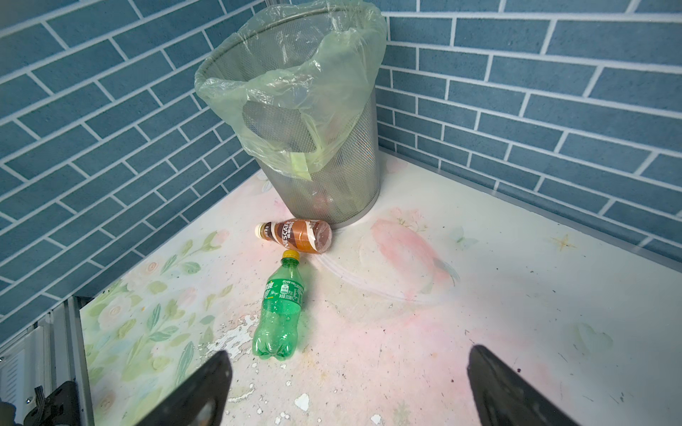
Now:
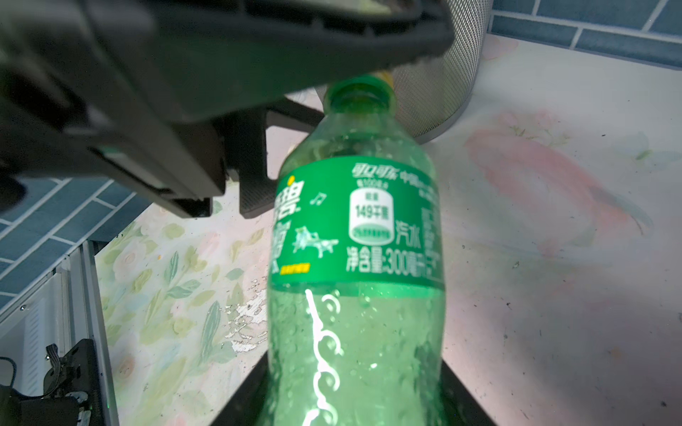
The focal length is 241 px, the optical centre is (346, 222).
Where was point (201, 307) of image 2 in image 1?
[178, 347]
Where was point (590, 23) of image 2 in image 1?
[443, 158]
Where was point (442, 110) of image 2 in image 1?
[355, 207]
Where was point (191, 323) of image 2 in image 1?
[168, 360]
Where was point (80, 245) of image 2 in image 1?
[65, 300]
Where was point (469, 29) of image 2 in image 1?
[360, 170]
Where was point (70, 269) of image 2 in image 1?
[54, 322]
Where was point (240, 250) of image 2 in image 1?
[213, 301]
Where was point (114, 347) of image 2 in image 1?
[95, 386]
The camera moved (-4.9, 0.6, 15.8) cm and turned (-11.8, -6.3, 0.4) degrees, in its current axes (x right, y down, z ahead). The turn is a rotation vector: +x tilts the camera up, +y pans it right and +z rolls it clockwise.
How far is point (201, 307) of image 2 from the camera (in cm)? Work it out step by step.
Same point in image 1: (178, 347)
Lens distortion: small, but non-square pixels can throw off triangulation
Depth by eye ≈ 31.6 cm
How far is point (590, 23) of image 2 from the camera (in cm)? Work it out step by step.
Same point in image 1: (443, 158)
Lens distortion: small, but non-square pixels can throw off triangulation
Depth by eye ≈ 31.6 cm
